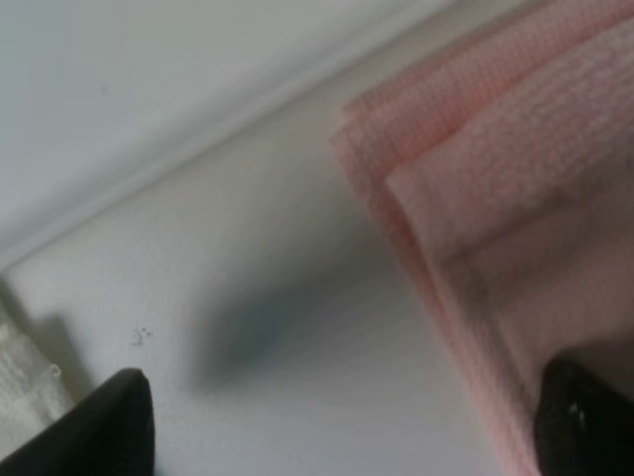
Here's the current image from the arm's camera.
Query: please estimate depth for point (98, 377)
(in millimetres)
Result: 134mm from the camera.
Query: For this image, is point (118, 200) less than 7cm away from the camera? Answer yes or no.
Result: no
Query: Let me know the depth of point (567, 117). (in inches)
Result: That's 4.1in.
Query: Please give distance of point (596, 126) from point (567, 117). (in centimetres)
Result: I get 0.5cm.
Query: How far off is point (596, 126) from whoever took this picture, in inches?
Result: The depth is 4.1in.
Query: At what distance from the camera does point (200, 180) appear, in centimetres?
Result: Somewhere near 12.1cm.
